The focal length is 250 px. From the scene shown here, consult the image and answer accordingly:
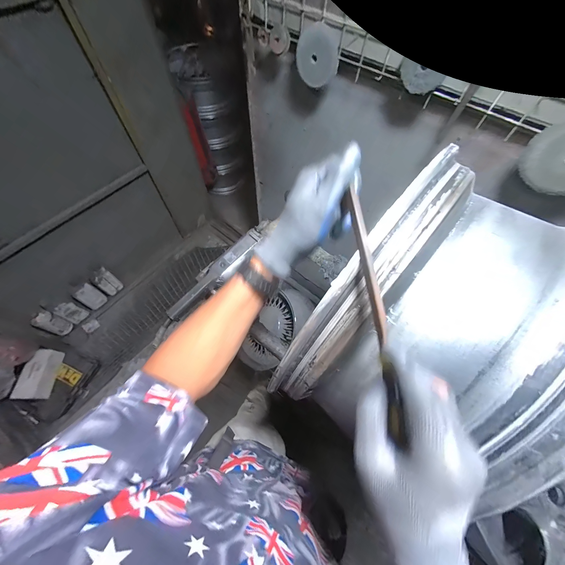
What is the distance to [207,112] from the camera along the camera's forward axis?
1.316 meters

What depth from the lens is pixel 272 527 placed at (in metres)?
0.266

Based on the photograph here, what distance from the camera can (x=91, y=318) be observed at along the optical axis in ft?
4.299

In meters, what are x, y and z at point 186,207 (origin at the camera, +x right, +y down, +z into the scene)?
(-0.567, -0.443, 1.470)

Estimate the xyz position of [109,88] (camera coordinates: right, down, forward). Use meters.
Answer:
(-0.626, -0.703, 0.901)

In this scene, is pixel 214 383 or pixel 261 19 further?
pixel 261 19

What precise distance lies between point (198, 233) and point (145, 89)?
744mm

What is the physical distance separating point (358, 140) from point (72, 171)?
1.507 metres

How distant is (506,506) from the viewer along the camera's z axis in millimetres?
212

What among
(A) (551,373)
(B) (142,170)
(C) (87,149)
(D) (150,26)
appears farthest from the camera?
(C) (87,149)

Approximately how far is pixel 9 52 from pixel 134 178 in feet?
1.547

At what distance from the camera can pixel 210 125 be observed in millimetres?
1370

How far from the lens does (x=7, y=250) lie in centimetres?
91.6

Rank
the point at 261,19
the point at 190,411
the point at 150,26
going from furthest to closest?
1. the point at 150,26
2. the point at 261,19
3. the point at 190,411

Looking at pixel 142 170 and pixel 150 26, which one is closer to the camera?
pixel 150 26

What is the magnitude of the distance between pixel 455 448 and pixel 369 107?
0.671m

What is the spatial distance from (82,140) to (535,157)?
1.723m

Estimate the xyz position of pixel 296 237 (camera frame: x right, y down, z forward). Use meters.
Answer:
(0.015, -0.050, 0.276)

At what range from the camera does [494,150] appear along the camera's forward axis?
50.8 centimetres

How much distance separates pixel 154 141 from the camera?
1.119 meters

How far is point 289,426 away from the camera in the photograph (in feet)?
3.427

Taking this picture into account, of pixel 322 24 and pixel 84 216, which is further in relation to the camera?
pixel 84 216

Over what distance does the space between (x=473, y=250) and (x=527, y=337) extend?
0.321 ft
